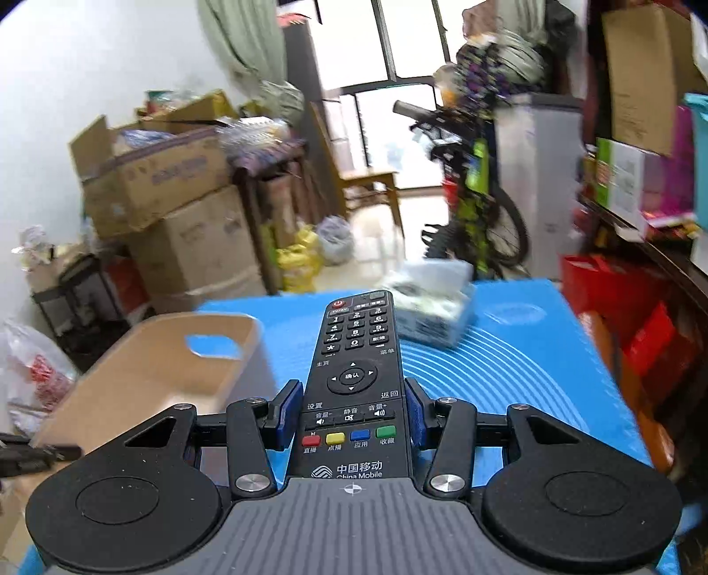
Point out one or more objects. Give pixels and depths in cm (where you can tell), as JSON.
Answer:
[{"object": "black remote control", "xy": [356, 367]}, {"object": "mat", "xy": [508, 367], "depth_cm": 36.6}, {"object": "tissue pack", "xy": [434, 314], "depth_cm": 40.2}, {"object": "bin", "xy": [146, 376], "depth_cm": 37.3}]

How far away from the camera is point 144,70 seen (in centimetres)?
120.6

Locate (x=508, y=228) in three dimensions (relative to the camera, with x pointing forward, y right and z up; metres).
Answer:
(1.348, 0.703, 0.376)

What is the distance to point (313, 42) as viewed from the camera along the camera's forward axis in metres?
1.758

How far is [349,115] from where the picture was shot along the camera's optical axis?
2.691 metres

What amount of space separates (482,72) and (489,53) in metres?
0.134

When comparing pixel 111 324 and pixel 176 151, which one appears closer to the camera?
pixel 176 151

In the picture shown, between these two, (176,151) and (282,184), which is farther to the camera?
(282,184)

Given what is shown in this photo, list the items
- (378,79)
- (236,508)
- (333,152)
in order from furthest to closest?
(378,79)
(333,152)
(236,508)

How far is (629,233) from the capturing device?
601 millimetres

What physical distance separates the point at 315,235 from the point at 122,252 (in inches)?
41.11

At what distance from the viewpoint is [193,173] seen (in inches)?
37.12

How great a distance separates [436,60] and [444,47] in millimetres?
153

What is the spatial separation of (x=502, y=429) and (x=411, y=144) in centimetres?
317.2

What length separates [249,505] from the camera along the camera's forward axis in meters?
0.051

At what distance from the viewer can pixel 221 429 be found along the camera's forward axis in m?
0.085

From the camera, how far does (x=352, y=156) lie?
2.785m

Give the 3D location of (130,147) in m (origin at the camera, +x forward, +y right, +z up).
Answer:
(0.750, -0.678, 0.502)
